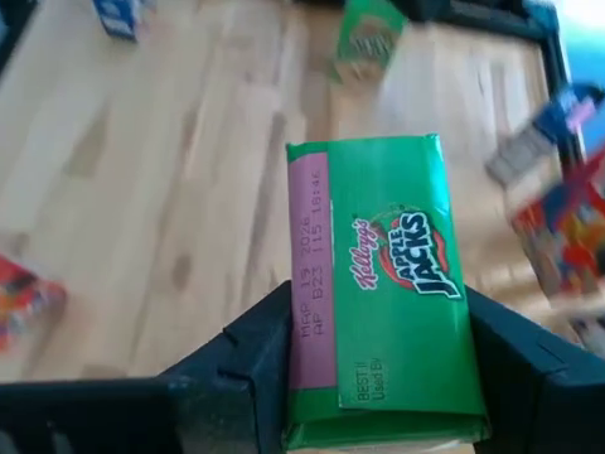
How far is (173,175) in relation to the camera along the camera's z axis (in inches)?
19.00

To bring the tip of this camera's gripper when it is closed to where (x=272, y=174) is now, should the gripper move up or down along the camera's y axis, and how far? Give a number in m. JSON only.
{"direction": "up", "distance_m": 0.081}

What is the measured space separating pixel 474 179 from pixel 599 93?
16.6 centimetres

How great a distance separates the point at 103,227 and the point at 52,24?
295 millimetres

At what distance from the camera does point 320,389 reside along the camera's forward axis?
0.258ft

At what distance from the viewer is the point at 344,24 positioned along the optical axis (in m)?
0.48

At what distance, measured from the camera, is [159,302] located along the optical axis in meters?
0.43

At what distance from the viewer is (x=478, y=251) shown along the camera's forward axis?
460 mm

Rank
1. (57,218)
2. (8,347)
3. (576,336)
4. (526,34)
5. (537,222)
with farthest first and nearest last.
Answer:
1. (526,34)
2. (57,218)
3. (8,347)
4. (537,222)
5. (576,336)

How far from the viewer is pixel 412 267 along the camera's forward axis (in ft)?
0.28

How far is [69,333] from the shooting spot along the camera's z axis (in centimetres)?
41.0

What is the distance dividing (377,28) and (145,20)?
31.5 centimetres

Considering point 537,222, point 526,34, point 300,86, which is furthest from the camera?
point 526,34

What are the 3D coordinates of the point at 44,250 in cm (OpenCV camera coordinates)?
(-26.2, 2.4, 43.7)

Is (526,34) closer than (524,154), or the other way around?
(524,154)

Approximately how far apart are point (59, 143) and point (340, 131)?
32.9cm

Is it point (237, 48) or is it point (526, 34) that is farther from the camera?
point (526, 34)

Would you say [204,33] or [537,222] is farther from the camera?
[204,33]

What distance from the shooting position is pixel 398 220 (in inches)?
3.59

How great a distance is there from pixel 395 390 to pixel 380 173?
0.160ft

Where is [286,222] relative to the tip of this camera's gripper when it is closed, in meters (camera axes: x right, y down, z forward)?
(-0.037, -0.024, 0.368)

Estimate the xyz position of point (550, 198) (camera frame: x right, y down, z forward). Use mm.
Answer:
(169, -19, 265)

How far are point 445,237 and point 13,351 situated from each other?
1.464 ft

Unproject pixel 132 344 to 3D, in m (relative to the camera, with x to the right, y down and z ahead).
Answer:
(-0.164, 0.115, 0.411)

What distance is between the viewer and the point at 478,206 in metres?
0.51

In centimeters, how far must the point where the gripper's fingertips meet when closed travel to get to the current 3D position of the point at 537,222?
22.9

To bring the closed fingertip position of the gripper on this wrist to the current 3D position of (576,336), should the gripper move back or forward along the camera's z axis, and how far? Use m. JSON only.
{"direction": "forward", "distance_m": 0.147}
